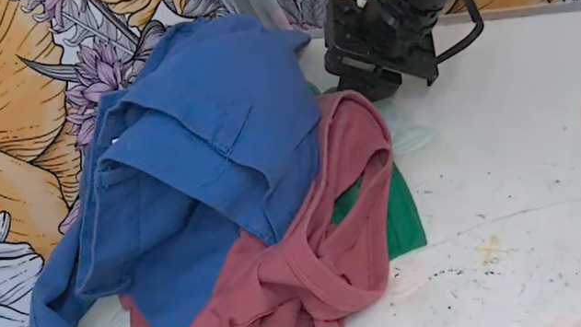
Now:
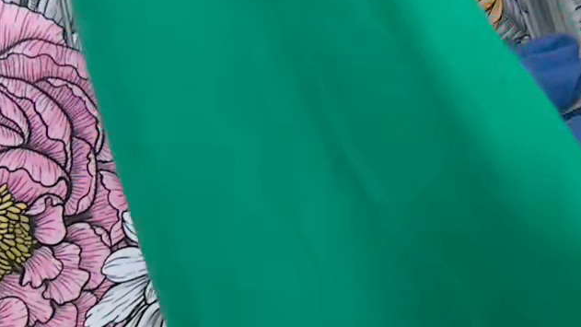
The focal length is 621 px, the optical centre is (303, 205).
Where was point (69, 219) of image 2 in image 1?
out of view
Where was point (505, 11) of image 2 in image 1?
out of view
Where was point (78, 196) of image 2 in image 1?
out of view
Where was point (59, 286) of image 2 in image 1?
out of view
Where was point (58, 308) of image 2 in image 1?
out of view
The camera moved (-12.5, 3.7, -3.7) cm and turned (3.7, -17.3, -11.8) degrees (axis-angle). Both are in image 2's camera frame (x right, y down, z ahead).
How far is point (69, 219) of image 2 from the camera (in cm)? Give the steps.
In image 1: out of view, so can't triangulate
Estimated depth: about 57.6 cm
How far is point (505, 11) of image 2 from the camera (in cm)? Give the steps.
In image 1: out of view, so can't triangulate
Estimated depth: about 83.3 cm
